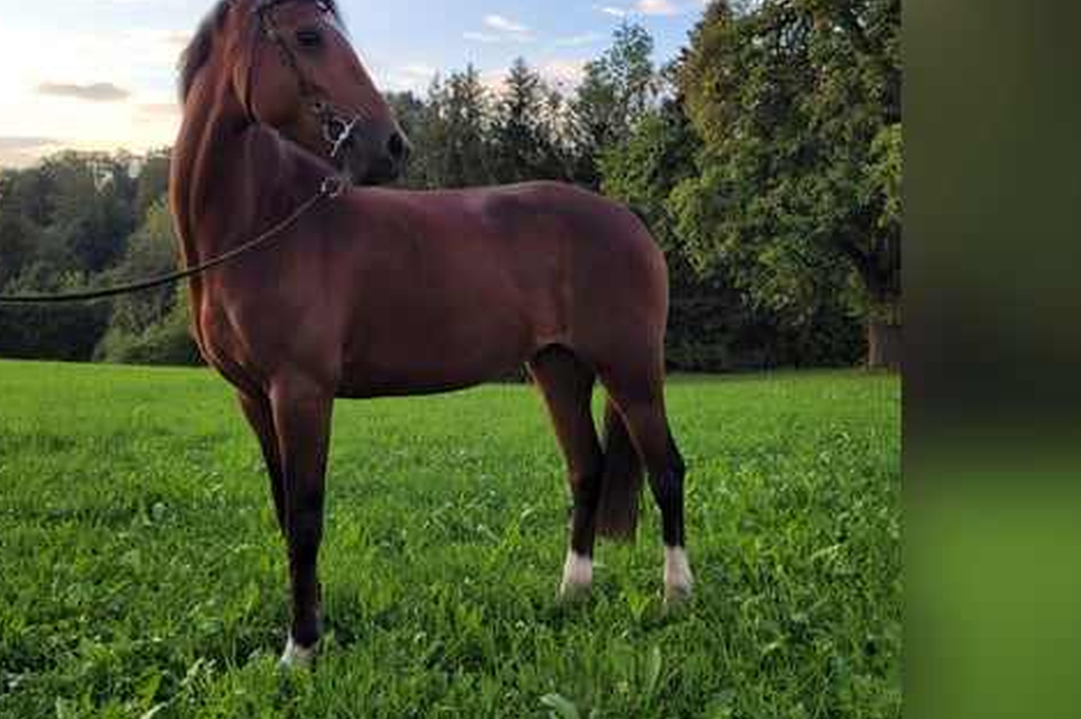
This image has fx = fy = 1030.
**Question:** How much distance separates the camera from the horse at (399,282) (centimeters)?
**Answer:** 304.5 centimeters.

